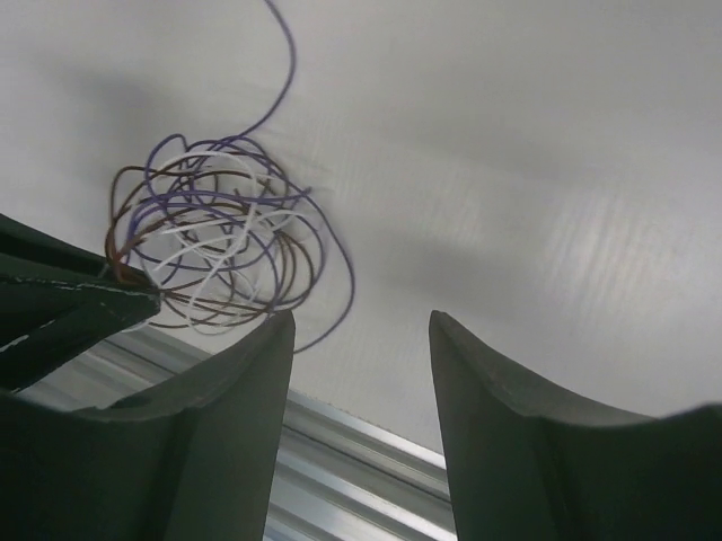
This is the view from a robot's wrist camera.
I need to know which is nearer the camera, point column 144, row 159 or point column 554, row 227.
point column 554, row 227
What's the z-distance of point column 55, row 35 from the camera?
28.8 cm
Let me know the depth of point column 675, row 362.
19.9 cm
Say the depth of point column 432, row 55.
22.0 cm
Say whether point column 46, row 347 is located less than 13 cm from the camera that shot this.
no
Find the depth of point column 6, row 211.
31.4 cm
